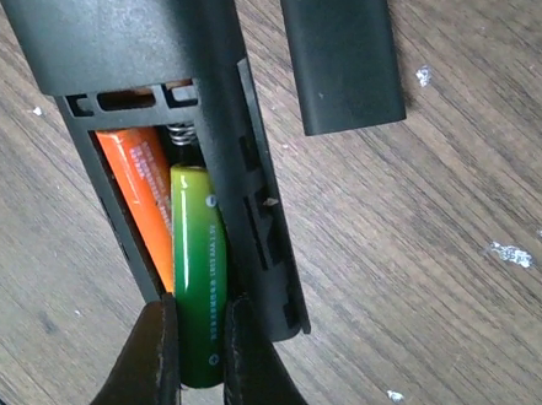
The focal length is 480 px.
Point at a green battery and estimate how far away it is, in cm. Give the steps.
Location: (197, 225)
Edges: (196, 167), (205, 387)
Span in pixels = √((205 - 196)² + (387 - 167)²) = 220 px
Physical span ≈ 4.2 cm
Depth = focal length · physical span / span in pixels = 480 · 4.2 / 220 = 9.2 cm
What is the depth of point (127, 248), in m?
0.099
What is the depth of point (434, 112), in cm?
18.4
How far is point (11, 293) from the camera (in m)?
0.299
